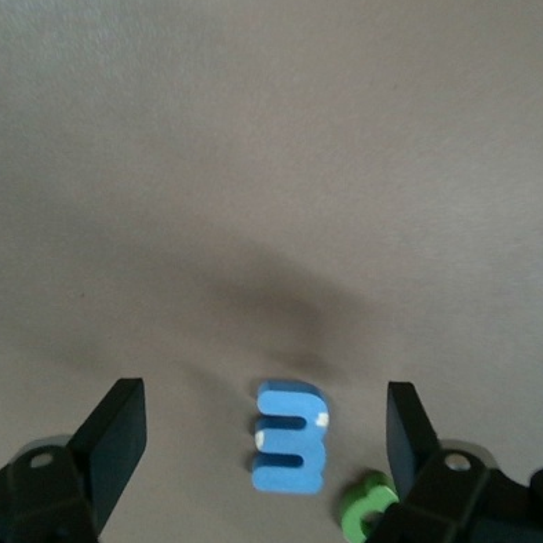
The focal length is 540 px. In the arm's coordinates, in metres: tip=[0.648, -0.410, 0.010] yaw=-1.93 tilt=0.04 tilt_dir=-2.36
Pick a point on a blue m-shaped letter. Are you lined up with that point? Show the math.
Blue m-shaped letter: pixel (294, 437)
Spot straight below the gripper: (265, 406)
Error right in the picture ≈ 0.009 m
Error up in the picture ≈ -0.010 m
Picture right, in the arm's axes = (cos(yaw), sin(yaw)) = (cos(-1.93), sin(-1.93)) = (-0.352, -0.936)
Picture up, in the arm's axes = (-sin(yaw), cos(yaw)) = (0.936, -0.352)
Move = error right * picture right + error up * picture up = 0.009 * (-0.352, -0.936) + (-0.010) * (0.936, -0.352) = (-0.013, -0.005) m
Target = tip + move = (0.648, -0.410) + (-0.013, -0.005) = (0.635, -0.415) m
Length of the move = sqrt((-0.013)^2 + (-0.005)^2) = 0.014 m
Lined up (within 0.02 m)? 0.014 < 0.02, so yes
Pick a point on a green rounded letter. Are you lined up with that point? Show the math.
Green rounded letter: pixel (367, 506)
Spot straight below the gripper: (265, 406)
Error right in the picture ≈ 0.033 m
Error up in the picture ≈ -0.038 m
Picture right, in the arm's axes = (cos(yaw), sin(yaw)) = (cos(-1.93), sin(-1.93)) = (-0.352, -0.936)
Picture up, in the arm's axes = (-sin(yaw), cos(yaw)) = (0.936, -0.352)
Move = error right * picture right + error up * picture up = 0.033 * (-0.352, -0.936) + (-0.038) * (0.936, -0.352) = (-0.047, -0.018) m
Target = tip + move = (0.648, -0.410) + (-0.047, -0.018) = (0.601, -0.428) m
Length of the move = sqrt((-0.047)^2 + (-0.018)^2) = 0.050 m
Lined up (within 0.02 m)? 0.050 >= 0.02, so no
